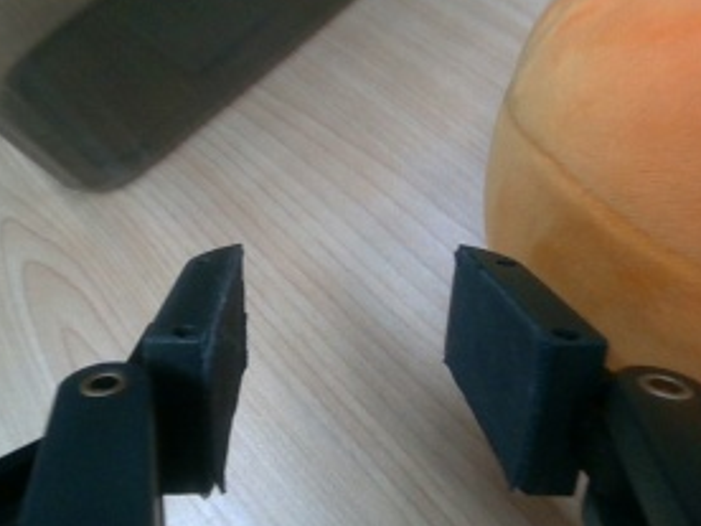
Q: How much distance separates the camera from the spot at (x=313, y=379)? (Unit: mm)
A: 171 millimetres.
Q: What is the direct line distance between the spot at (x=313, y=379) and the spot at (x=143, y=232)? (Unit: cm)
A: 9.2 centimetres.
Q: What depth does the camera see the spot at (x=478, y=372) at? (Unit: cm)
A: 9.5 centimetres.
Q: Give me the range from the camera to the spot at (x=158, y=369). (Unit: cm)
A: 7.1 centimetres.
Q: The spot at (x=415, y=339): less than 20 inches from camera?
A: Yes.
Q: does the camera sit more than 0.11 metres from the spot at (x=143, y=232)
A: Yes.
